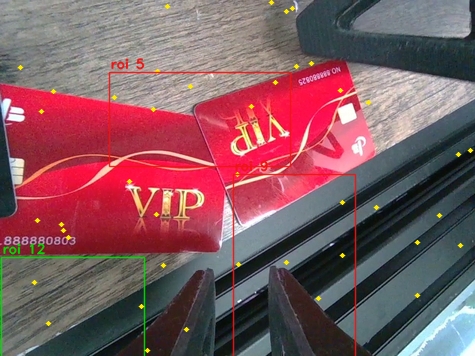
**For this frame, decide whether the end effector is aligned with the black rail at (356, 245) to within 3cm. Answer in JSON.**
{"value": false}

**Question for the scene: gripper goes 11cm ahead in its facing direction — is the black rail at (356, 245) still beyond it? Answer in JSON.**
{"value": false}

